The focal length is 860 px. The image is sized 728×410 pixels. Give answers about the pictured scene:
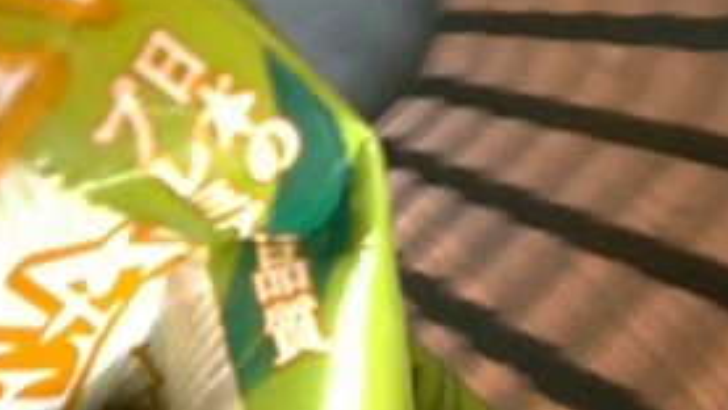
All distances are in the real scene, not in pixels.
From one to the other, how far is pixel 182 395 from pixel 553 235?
0.17 metres

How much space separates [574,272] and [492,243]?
29 mm

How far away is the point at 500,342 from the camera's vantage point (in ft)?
0.69

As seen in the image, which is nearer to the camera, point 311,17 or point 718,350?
point 718,350

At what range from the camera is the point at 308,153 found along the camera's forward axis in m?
0.07

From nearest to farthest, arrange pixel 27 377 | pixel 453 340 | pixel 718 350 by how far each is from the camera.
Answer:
1. pixel 27 377
2. pixel 718 350
3. pixel 453 340

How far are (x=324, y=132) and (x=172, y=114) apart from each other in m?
0.01

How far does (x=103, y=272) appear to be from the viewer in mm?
63

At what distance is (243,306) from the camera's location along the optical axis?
0.218ft

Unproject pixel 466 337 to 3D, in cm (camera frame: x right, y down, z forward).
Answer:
(2.5, 3.3, 21.6)

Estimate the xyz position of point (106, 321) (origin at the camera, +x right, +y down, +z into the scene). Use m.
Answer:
(-0.020, 0.009, 0.066)

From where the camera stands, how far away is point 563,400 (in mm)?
190

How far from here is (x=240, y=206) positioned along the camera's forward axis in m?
0.07

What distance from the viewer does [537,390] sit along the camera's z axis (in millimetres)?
195

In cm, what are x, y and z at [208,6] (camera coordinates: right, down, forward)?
(-1.1, -1.4, 6.2)

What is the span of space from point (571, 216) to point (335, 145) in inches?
6.74

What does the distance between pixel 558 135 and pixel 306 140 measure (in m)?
0.20

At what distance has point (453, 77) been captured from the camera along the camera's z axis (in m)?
0.31

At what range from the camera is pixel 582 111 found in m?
0.25

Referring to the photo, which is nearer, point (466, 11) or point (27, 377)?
point (27, 377)

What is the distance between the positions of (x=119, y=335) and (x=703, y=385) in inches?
5.68

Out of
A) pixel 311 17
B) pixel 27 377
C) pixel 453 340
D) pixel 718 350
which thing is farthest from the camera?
pixel 311 17
